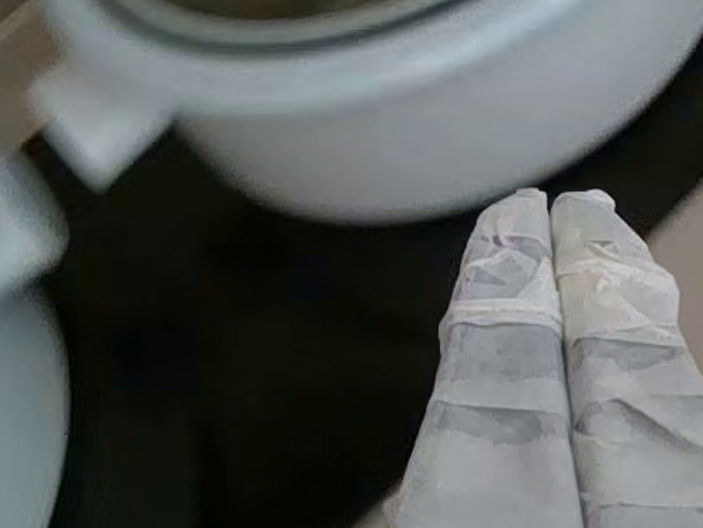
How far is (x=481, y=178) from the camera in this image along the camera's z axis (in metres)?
0.415

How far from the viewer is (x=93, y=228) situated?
1.710 feet

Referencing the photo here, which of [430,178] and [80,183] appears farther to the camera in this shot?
[80,183]

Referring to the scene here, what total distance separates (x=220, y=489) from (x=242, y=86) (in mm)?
174

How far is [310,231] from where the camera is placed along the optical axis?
464 millimetres

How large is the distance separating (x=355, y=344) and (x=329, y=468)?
0.190 feet

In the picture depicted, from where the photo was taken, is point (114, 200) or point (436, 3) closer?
point (436, 3)

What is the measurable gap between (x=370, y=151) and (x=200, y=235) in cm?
13.0

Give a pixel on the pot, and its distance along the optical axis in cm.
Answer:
(444, 96), 37.1 cm

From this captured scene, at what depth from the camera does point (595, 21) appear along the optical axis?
0.374 meters

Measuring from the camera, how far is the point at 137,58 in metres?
0.390

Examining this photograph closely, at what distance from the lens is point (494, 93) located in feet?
1.234

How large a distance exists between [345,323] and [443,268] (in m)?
0.052

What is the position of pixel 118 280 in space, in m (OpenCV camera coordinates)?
(-0.119, 0.009, 0.495)

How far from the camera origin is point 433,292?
0.418 metres

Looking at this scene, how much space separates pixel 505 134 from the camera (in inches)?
15.60

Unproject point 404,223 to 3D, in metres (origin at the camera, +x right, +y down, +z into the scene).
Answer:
(0.026, -0.019, 0.444)
